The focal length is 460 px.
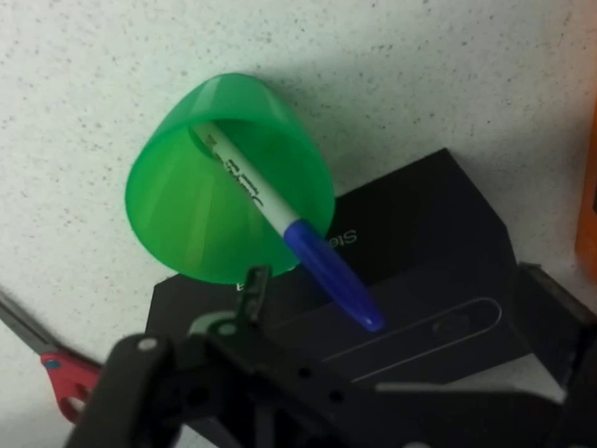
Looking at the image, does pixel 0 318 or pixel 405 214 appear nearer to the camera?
pixel 405 214

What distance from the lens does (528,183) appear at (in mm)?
276

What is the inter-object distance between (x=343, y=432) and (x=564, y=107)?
241 millimetres

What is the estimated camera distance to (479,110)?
24.4 cm

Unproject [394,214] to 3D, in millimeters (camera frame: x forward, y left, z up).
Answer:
(233, -49, 5)

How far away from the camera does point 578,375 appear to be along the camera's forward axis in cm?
9.1

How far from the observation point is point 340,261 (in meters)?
0.173

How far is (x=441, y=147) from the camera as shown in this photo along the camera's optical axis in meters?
0.256

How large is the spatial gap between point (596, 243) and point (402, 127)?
145 mm

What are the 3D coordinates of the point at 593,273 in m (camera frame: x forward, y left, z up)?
(0.291, -0.189, -0.032)

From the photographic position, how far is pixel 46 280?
0.289 metres

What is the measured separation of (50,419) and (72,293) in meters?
0.158

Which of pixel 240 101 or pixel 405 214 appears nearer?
pixel 240 101

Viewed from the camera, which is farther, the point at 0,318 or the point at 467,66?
the point at 0,318

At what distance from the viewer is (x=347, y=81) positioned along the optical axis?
22.8 centimetres

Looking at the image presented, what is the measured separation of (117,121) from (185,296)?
0.107 meters

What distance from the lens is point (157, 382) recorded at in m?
0.099

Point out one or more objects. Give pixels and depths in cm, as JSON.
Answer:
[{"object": "black rectangular box", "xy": [430, 249], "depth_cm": 20.5}]
